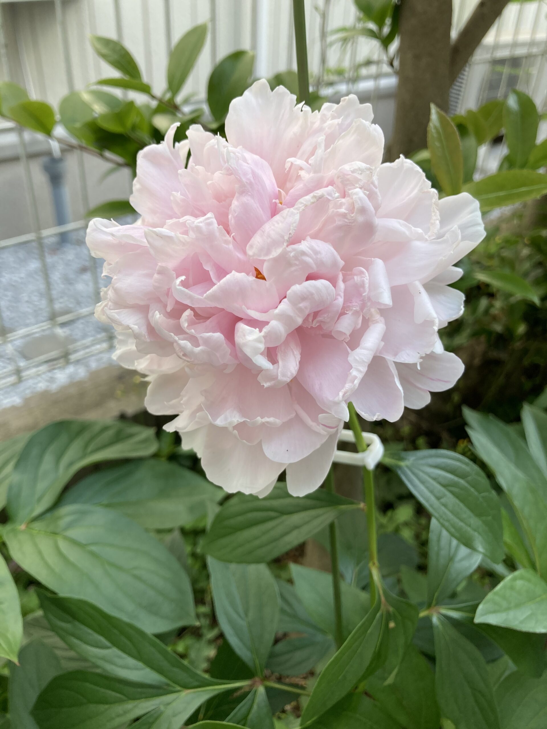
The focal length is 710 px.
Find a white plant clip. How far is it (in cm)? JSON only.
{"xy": [361, 457], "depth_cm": 30.2}
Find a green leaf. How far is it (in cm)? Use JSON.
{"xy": [118, 644], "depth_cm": 31.7}
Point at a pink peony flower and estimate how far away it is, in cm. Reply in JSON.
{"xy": [282, 284], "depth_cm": 23.6}
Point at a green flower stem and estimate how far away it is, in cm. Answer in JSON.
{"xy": [368, 504], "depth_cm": 31.8}
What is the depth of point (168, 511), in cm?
46.3
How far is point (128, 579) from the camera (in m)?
0.376
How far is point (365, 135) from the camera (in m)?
0.249
